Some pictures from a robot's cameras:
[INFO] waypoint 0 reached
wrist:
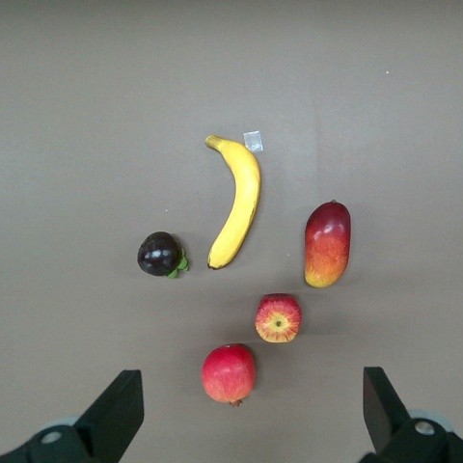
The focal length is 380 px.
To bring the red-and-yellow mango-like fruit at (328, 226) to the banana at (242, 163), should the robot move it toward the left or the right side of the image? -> left
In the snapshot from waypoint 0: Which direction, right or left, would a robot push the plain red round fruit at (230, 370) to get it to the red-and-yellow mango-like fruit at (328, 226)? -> right
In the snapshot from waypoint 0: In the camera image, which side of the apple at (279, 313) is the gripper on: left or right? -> left
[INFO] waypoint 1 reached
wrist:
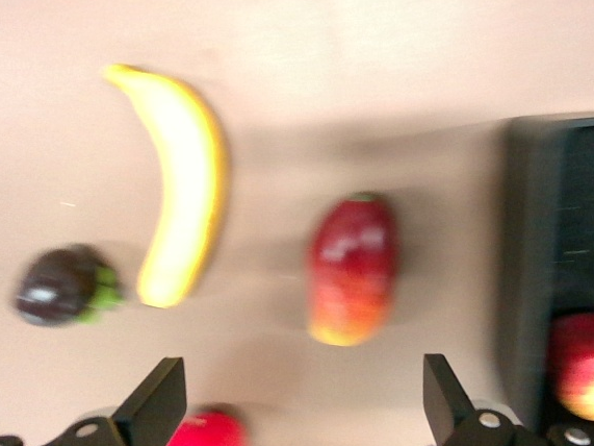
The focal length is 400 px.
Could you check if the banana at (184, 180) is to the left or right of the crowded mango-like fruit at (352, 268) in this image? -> left
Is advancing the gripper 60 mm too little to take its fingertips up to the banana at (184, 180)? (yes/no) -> yes
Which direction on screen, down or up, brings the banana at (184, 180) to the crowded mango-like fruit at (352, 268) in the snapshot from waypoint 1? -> down
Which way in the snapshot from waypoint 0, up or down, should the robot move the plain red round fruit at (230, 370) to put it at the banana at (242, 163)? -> up
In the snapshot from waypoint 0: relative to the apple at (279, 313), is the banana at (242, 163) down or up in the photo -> up
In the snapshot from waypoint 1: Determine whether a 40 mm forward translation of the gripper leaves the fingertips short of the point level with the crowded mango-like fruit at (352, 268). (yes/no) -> yes
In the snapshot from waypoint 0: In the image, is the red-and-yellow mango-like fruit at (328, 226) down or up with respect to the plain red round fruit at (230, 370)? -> up
